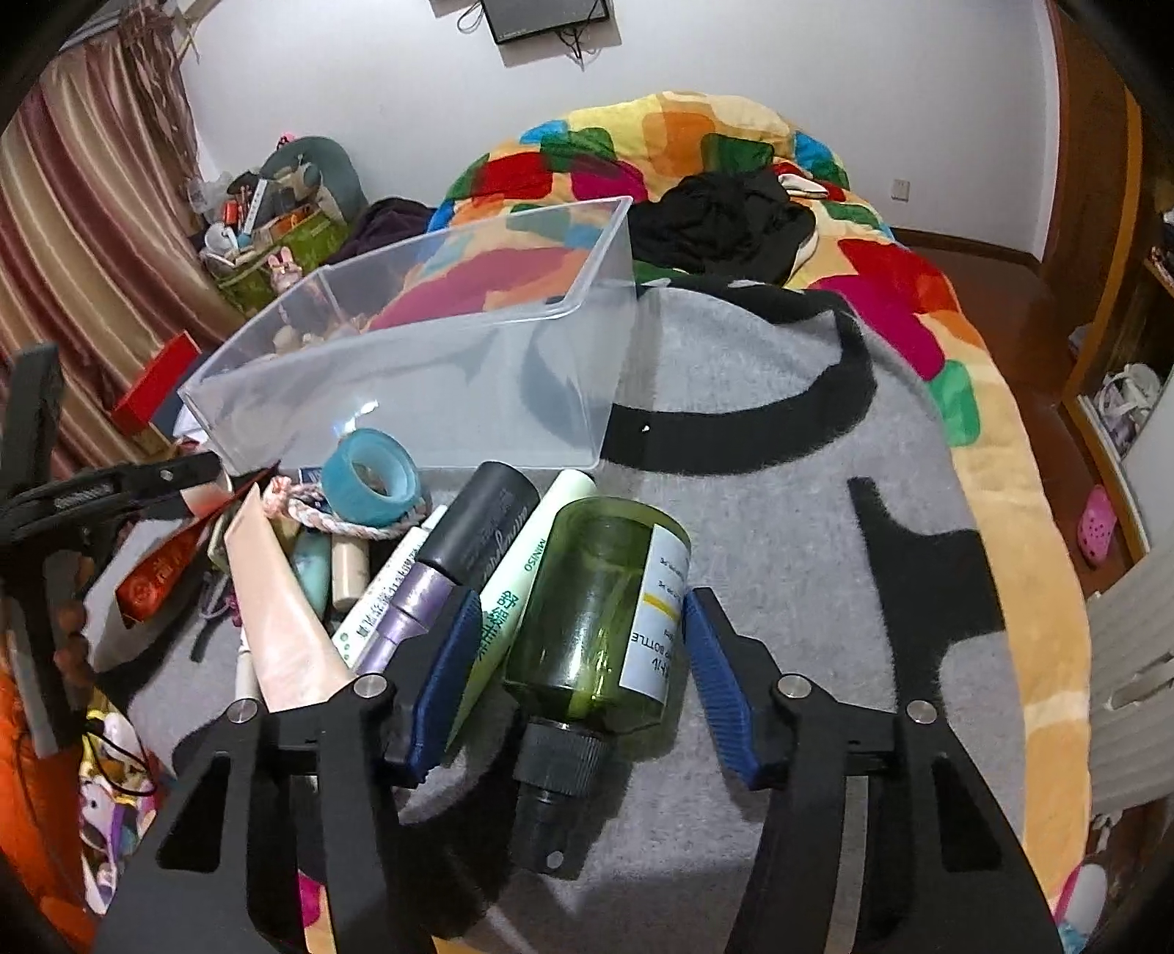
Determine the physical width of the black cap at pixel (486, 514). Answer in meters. ~0.024 m
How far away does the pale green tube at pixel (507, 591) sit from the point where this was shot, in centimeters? ~13.1 cm
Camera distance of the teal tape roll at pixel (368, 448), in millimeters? ~165 mm
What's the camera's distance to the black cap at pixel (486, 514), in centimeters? ~14.5 cm
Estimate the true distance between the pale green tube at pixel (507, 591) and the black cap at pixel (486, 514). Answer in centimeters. ~2.7 cm
